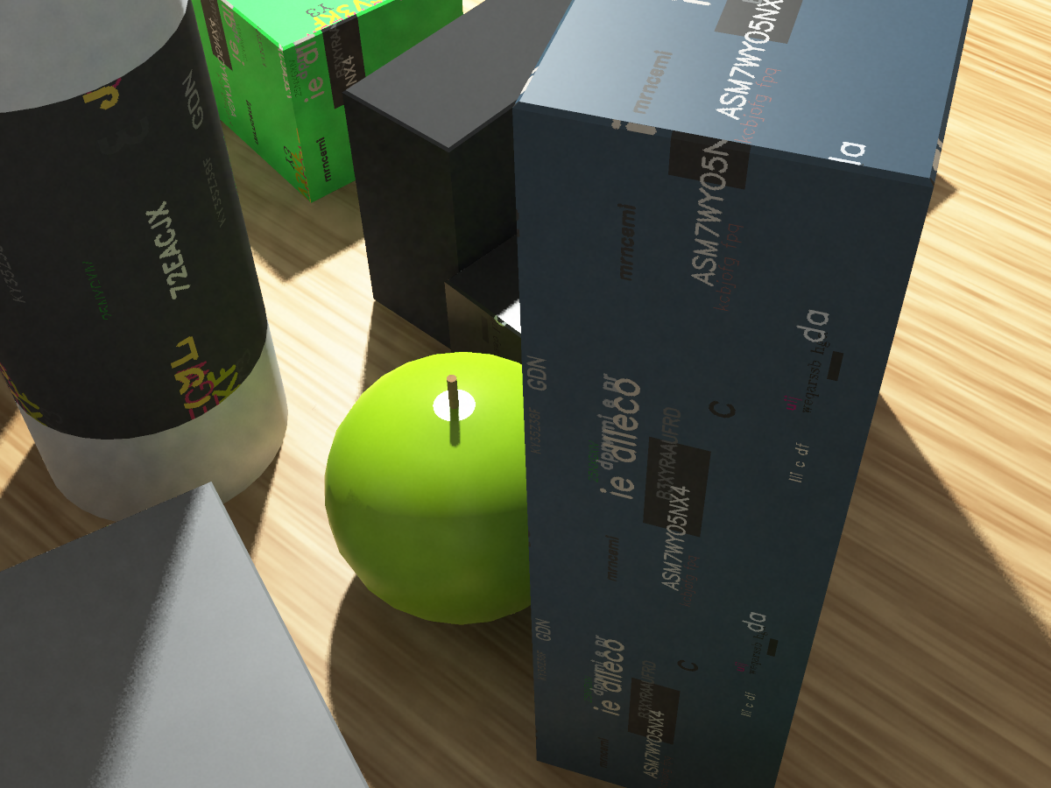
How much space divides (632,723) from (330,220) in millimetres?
242

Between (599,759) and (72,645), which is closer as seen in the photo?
(72,645)

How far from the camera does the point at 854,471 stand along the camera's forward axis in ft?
0.741

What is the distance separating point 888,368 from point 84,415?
0.247 meters

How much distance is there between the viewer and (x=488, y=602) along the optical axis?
34.2cm

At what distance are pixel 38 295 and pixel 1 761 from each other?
0.110 meters

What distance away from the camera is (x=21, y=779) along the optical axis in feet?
0.950

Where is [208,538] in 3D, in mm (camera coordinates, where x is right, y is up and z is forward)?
(-77, -35, 330)

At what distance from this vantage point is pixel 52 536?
15.71 inches

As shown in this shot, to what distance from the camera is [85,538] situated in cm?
33.1

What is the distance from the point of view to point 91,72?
0.289m

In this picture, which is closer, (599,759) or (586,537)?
(586,537)

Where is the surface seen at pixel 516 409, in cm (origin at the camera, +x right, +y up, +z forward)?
(-0.2, -0.4, 34.1)

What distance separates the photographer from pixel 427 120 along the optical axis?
385 mm

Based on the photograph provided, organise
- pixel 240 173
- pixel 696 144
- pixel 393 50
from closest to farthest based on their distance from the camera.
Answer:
pixel 696 144 < pixel 393 50 < pixel 240 173

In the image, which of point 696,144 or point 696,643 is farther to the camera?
point 696,643

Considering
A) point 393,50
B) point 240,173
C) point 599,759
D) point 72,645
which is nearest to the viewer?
point 72,645

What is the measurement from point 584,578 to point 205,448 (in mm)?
152

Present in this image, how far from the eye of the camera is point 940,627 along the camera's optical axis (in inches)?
14.64

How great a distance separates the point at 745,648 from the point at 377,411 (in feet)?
0.385

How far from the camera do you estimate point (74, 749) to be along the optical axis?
0.294m

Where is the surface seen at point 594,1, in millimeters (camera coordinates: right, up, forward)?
(11, 61, 208)

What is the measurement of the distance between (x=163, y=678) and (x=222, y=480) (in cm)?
10.2
